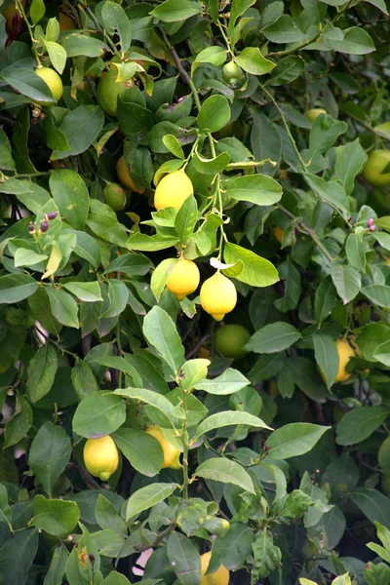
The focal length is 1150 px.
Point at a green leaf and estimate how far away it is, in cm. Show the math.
Pixel: (228, 421)
Edges: (198, 426), (260, 418)
Apparent span = √((260 - 198)² + (426 - 418)²) = 63 px
Real span ≈ 9.5 cm
Distance = focal length × real span / apparent span = 1150 × 9.5 / 63 = 173.4 cm
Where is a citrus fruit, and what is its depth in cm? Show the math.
Pixel: (218, 295)
Edges: (217, 272), (218, 320)
Apparent span = √((218 - 217)² + (320 - 272)²) = 48 px
Real span ≈ 7.4 cm
Distance = focal length × real span / apparent span = 1150 × 7.4 / 48 = 177.3 cm
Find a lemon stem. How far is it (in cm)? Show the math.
Pixel: (184, 438)
Edges: (179, 373), (186, 498)
Apparent span = √((186 - 179)² + (498 - 373)²) = 125 px
Real span ≈ 19.0 cm
Distance = focal length × real span / apparent span = 1150 × 19.0 / 125 = 174.8 cm
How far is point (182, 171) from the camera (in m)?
1.869
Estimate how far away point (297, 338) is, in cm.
221.8
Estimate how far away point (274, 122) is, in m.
2.288
